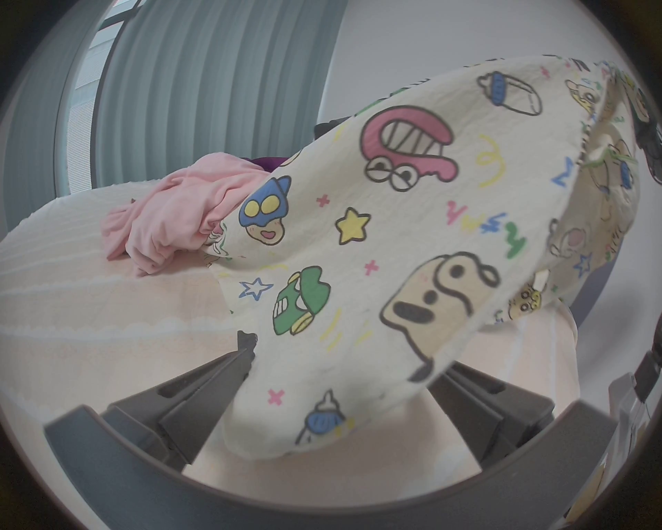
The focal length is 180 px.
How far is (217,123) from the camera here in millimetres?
907

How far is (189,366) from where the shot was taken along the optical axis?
87mm

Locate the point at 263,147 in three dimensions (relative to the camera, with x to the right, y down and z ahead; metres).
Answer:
(-0.526, -0.924, 1.205)

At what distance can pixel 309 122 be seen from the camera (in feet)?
4.103

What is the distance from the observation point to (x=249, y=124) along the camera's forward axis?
1.029 m

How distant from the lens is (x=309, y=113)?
3.936 ft

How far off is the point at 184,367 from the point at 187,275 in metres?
0.109

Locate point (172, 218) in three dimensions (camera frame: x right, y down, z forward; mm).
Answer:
(-165, -48, 146)

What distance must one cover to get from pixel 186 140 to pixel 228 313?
145.2 centimetres

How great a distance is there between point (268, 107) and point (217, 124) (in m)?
0.398

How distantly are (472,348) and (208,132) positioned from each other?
1.606 metres

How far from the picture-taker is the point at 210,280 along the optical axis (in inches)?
6.48

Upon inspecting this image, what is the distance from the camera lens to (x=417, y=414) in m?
0.088

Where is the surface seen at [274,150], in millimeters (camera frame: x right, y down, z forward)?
(-454, -944, 1286)

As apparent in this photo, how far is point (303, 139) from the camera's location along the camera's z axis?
1337 mm

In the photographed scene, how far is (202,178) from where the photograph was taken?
0.570ft

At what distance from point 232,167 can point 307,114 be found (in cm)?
151.5

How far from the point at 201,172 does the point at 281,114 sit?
1455 mm
